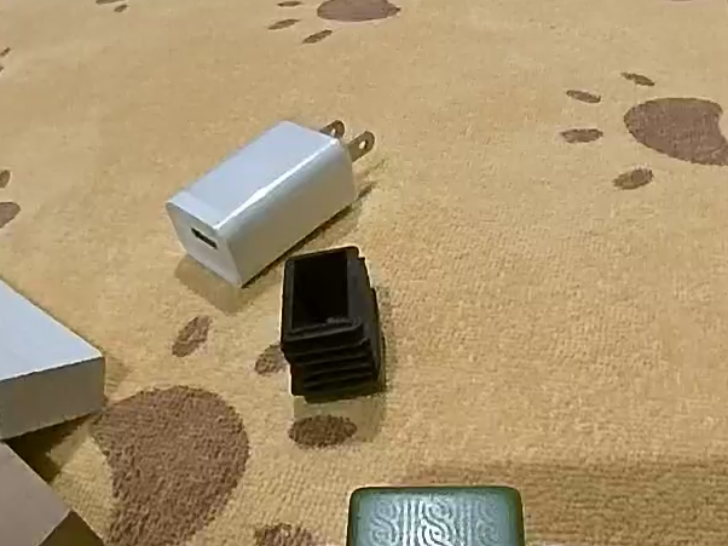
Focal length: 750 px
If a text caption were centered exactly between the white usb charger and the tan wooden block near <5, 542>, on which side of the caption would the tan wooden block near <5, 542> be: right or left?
Left

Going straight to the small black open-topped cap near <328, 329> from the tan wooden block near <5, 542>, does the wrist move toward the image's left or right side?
Right

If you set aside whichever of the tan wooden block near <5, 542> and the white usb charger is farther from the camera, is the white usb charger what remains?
No

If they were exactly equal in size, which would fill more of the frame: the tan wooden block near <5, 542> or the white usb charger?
The tan wooden block

